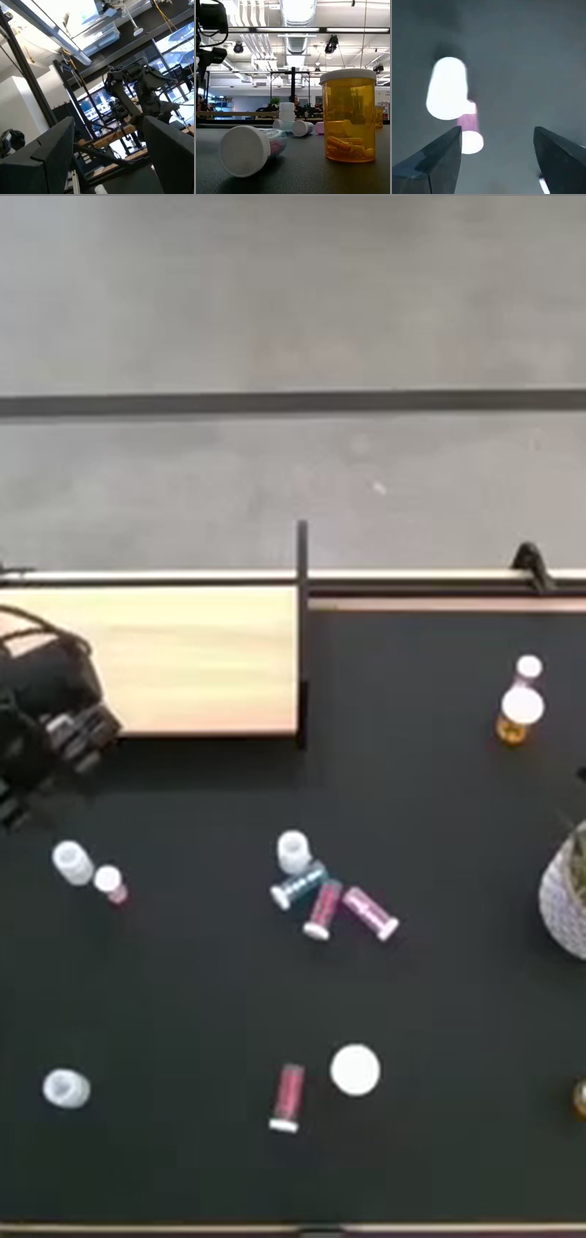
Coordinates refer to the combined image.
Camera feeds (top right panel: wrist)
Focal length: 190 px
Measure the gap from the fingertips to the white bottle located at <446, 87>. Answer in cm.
~7.2 cm

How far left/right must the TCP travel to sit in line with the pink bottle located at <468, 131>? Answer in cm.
left by 2.3 cm

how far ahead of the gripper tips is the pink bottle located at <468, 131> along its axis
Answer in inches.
~2.4 in

